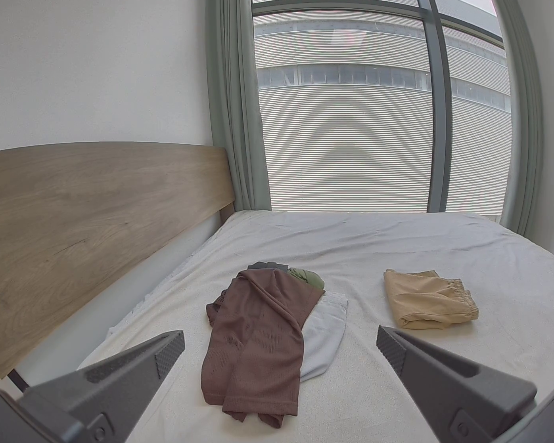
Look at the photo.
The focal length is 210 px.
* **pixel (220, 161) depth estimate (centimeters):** 130.6
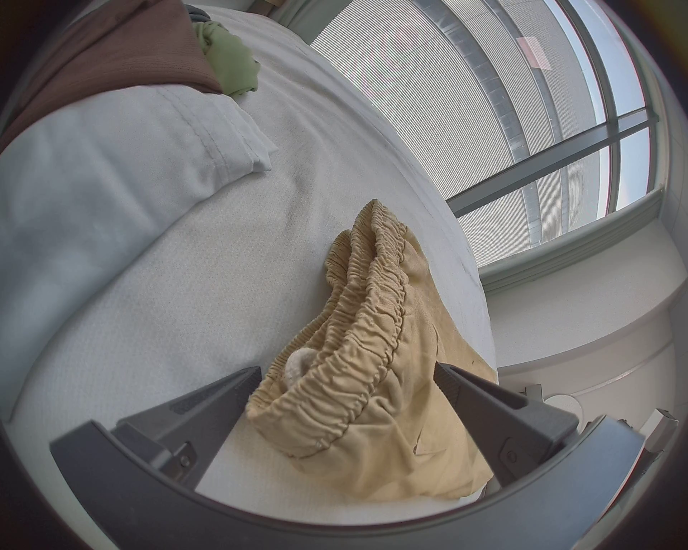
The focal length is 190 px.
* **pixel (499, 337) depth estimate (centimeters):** 139.0
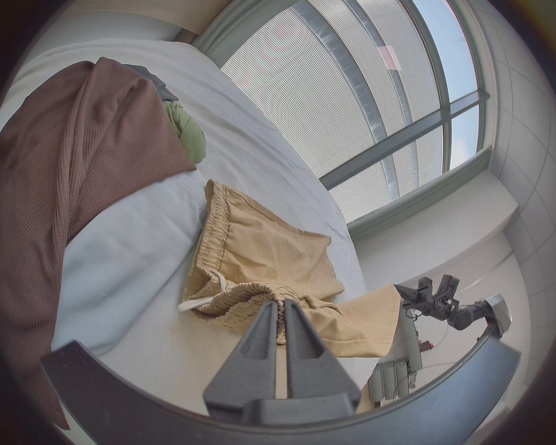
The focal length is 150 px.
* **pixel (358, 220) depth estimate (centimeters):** 175.4
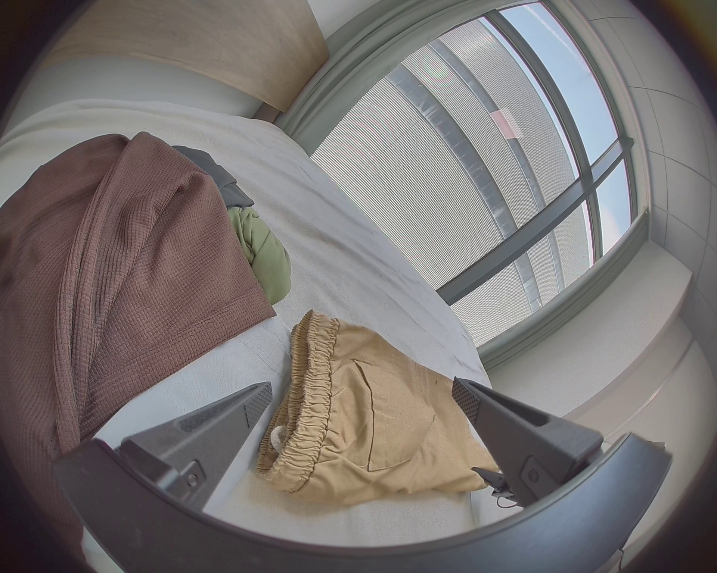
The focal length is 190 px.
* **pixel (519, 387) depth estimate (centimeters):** 135.5
